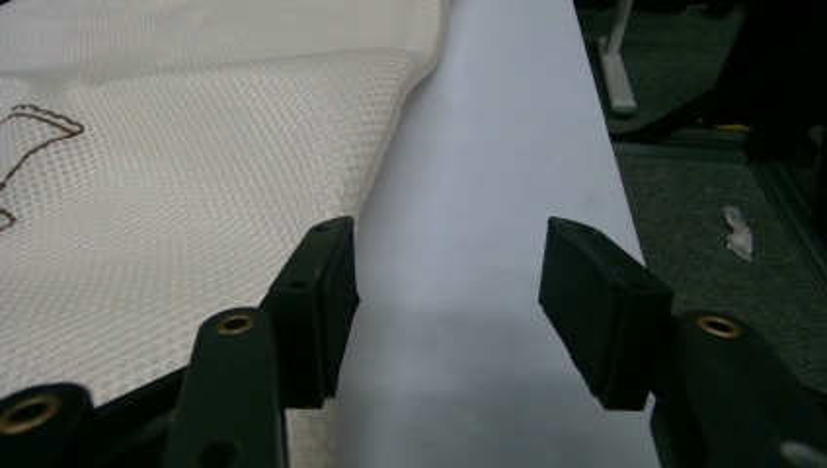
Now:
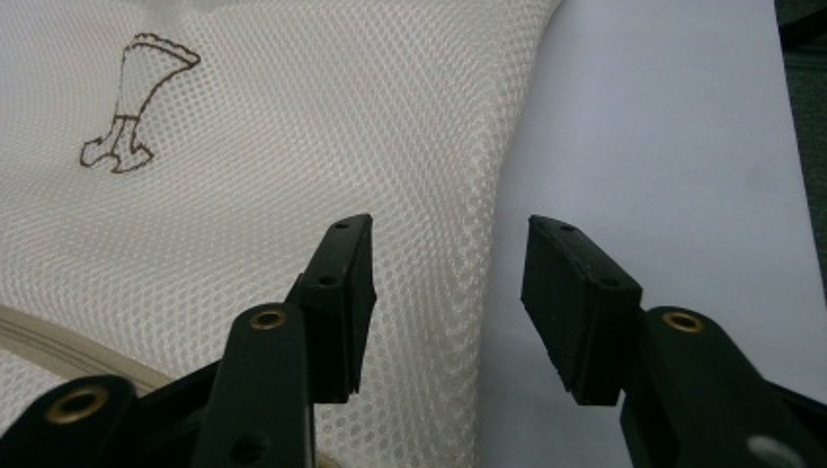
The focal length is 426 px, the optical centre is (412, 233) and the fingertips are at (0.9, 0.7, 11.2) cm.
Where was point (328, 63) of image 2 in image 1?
[210, 126]
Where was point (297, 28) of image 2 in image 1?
[182, 97]
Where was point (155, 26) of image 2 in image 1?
[37, 99]
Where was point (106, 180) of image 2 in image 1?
out of view
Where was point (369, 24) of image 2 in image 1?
[249, 90]
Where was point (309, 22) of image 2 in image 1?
[193, 92]
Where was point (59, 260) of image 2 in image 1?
out of view
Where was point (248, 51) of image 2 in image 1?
[134, 120]
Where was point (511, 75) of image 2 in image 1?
[369, 120]
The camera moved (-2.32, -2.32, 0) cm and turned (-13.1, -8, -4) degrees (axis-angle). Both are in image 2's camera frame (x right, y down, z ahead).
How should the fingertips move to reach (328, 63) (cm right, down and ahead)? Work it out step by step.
Same point in image 1: (210, 126)
Lens distortion: small
Corrected for the turn = (210, 126) rotated by (13.1, 8, 4) degrees = (276, 11)
Disparity in x = 276 - 328 = -52 px
Pixels from centre = 276 - 412 = -136 px
Depth = (focal length * move right - pixels from centre * move ahead) / disparity = (426 * (-2.32) - (-136) * 0) / (-52) = (-988.32 - 0) / (-52) = -988.32 / (-52) = 19.0 cm
Right of the camera = (x - centre x) * depth / focal length = (328 - 412) * 19.0 / 426 = -3.7 cm
Down from the camera = (y - centre y) * depth / focal length = (63 - 233) * 19.0 / 426 = -7.6 cm
From the fingertips = (right, down, depth) - fingertips = (-3.7, -7.6, 19.0) - (0.9, 0.7, 11.2) = (-4.6, -8.3, 7.8) cm
Is that point where the fingertips would close? no
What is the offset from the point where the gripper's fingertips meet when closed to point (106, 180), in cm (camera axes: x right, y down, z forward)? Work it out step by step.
Same point in image 1: out of view, so can't triangulate
Depth by eye: about 19.6 cm
Right of the camera: about -14.3 cm
Down from the camera: about -2.5 cm
From the fingertips = (right, down, depth) - fingertips = (-14.3, -2.5, 19.6) - (0.9, 0.7, 11.2) = (-15.2, -3.2, 8.4) cm
Is that point where the fingertips would close? no
